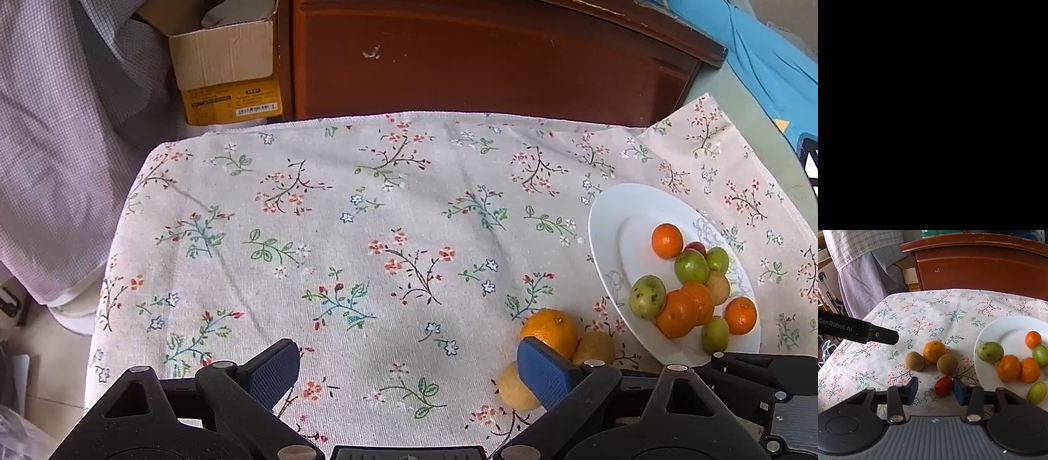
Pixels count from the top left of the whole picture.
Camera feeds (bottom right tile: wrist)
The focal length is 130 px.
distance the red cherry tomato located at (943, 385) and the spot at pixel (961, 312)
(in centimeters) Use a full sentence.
A straight line from the red cherry tomato located at (943, 385) to the spot at pixel (961, 312) would be 18.3 cm long.
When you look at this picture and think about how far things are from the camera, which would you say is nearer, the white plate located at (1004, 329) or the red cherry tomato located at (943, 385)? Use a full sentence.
Of the two, the white plate located at (1004, 329) and the red cherry tomato located at (943, 385), the one nearest the camera is the red cherry tomato.
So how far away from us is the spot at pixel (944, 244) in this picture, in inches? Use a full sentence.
In camera coordinates, the spot at pixel (944, 244) has a depth of 9.6 in.
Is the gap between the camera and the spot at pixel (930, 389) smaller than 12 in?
yes
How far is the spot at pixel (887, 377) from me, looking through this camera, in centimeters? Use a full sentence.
The spot at pixel (887, 377) appears at a camera distance of 19.6 cm.
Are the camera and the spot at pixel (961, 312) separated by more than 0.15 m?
yes
